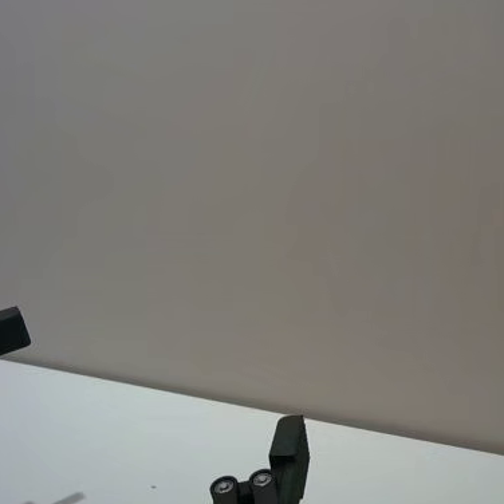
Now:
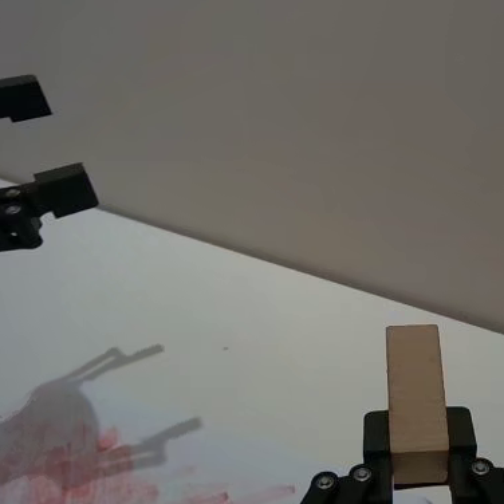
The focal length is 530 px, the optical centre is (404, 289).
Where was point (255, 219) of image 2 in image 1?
[182, 358]
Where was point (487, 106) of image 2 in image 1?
[391, 242]
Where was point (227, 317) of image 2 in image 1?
[154, 457]
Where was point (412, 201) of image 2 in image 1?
[333, 329]
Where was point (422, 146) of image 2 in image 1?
[339, 279]
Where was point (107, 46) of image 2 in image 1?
[39, 207]
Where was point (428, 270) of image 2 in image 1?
[353, 392]
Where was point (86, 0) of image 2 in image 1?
[22, 169]
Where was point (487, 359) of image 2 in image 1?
[415, 472]
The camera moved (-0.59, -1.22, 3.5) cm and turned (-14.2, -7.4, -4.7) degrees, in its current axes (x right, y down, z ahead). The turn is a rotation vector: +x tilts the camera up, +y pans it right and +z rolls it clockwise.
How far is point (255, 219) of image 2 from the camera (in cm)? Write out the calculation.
Match in image 1: (182, 358)
Lens distortion: small
With the camera's turn undone = (182, 358) rotated by (14.2, 7.4, 4.7) degrees = (259, 211)
Disparity in y = 211 - 219 = -8 px, too small to triangulate
Depth ≈ 50.0 cm
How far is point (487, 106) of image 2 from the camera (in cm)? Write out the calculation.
Match in image 1: (391, 242)
Lens distortion: small
With the camera's turn undone = (391, 242) rotated by (14.2, 7.4, 4.7) degrees = (471, 105)
Disparity in x = 471 - 487 = -16 px
Pixels from centre = 471 - 404 = 67 px
Depth = (focal length × move right - pixels from centre × move ahead) / disparity = (530 × (-0.59) - 67 × 3.5) / (-16) = (-312.7 - 234.5) / (-16) = -547.2 / (-16) = 34.2 cm
